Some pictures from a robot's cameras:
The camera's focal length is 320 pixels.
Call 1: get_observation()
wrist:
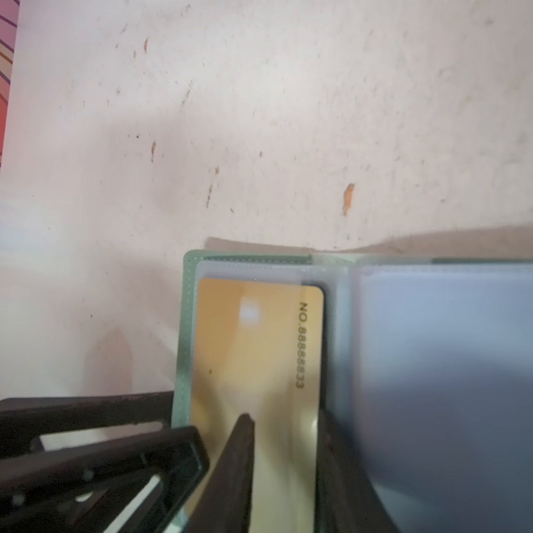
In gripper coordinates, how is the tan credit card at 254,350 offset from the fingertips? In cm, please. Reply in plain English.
Should be 0.8 cm to the left, 1.3 cm up and 1.8 cm forward.
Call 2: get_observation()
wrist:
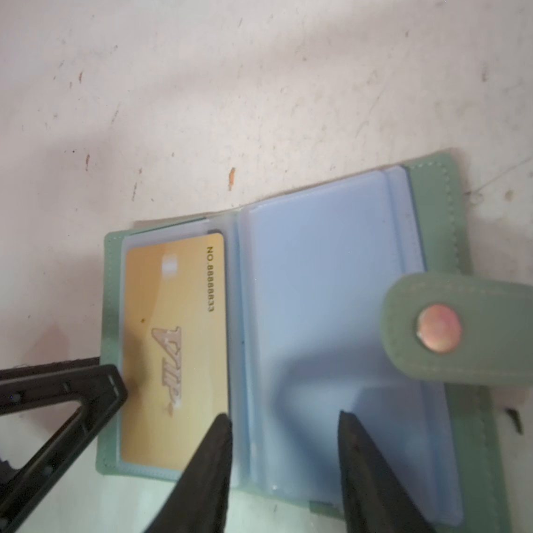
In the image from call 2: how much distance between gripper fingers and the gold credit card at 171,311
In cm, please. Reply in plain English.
6.6 cm away.
